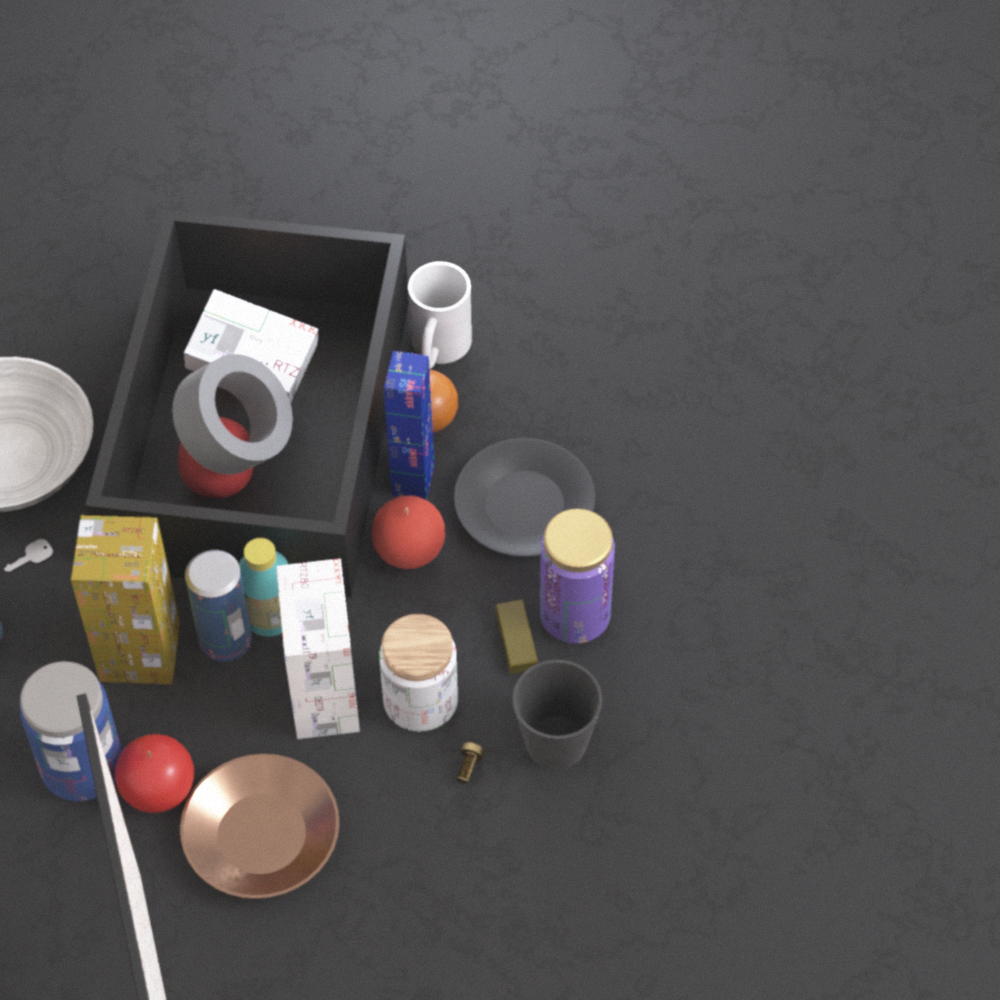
width (the box at (409, 424)) - 0.04 m.
the jar at (576, 576) width estimate - 0.07 m.
estimated width of the can at (218, 605) - 0.05 m.
